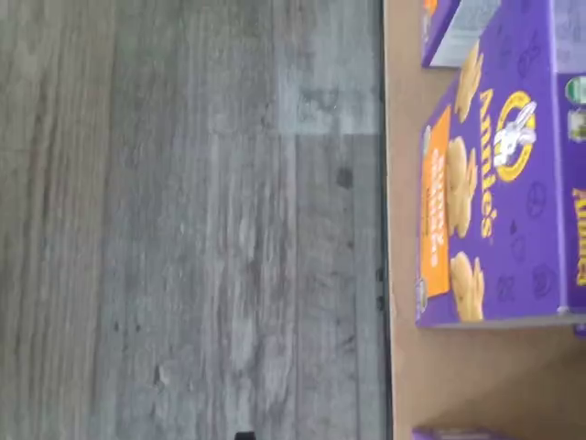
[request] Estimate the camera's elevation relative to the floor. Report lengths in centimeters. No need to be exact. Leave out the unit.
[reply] 44
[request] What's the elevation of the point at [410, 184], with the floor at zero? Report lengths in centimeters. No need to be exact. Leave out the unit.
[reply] 7
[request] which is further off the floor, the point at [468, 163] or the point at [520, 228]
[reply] point at [520, 228]
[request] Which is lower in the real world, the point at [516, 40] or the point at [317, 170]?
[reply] point at [317, 170]
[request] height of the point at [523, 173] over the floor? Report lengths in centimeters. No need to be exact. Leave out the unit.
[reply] 24
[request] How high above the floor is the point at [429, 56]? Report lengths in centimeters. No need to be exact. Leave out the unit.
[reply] 9
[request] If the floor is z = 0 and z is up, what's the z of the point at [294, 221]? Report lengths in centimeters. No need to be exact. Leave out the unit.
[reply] 0
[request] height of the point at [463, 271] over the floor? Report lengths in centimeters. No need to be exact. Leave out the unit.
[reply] 17
